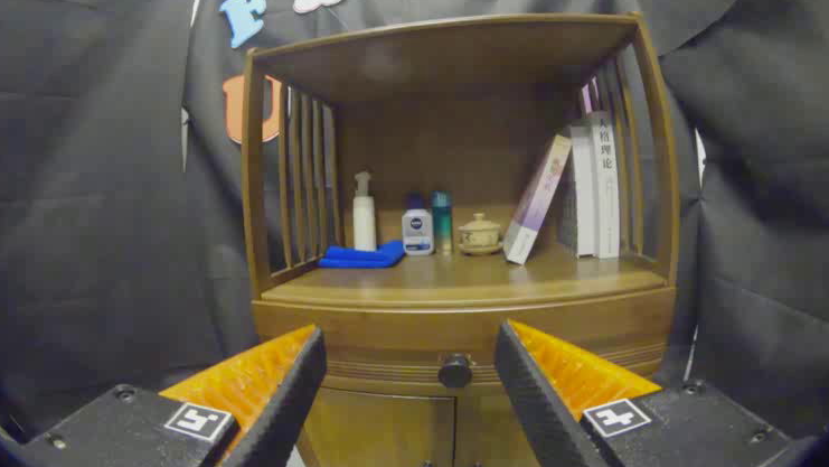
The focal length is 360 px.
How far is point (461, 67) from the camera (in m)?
0.575
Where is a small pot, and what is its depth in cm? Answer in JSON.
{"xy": [478, 235], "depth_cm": 65.1}
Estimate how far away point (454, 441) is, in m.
0.371
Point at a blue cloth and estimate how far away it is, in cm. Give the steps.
Location: (344, 258)
Edge pixels: (318, 260), (403, 252)
Size in pixels = sqrt((403 - 318)^2 + (260 - 252)^2) = 85 px
Real size: about 15.6 cm
Depth = focal length * real size / size in pixels = 360 * 15.6 / 85 = 66.1 cm
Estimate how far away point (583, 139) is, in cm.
55.2
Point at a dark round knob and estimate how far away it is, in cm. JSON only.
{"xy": [453, 373], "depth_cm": 34.8}
